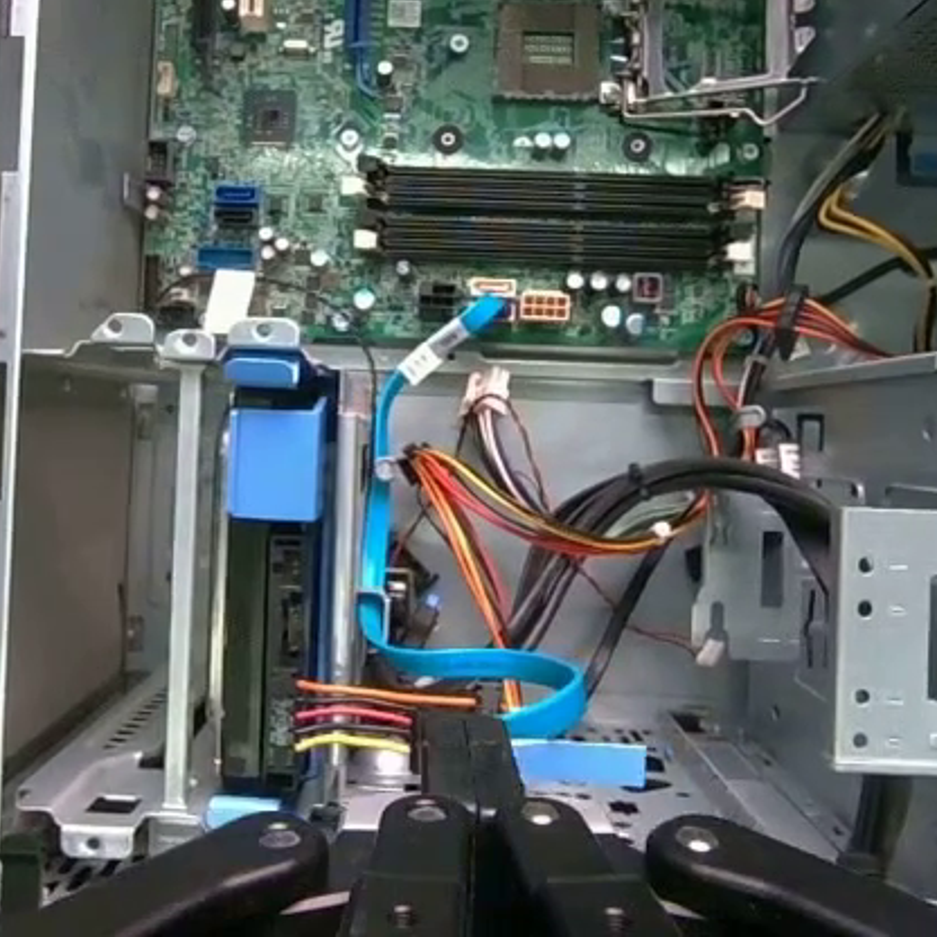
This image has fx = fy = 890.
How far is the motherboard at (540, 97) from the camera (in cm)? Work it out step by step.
Actual size ≈ 24.3 cm
Edges: (155, 80), (776, 108)
Apparent size = √((776 - 155)² + (108 - 80)²) = 622 px
Distance from the camera = focal length × actual size / apparent size = 890 × 24.3 / 622 = 34.8 cm
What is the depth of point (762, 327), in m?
0.341
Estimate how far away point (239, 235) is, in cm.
35.7
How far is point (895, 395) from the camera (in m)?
0.245
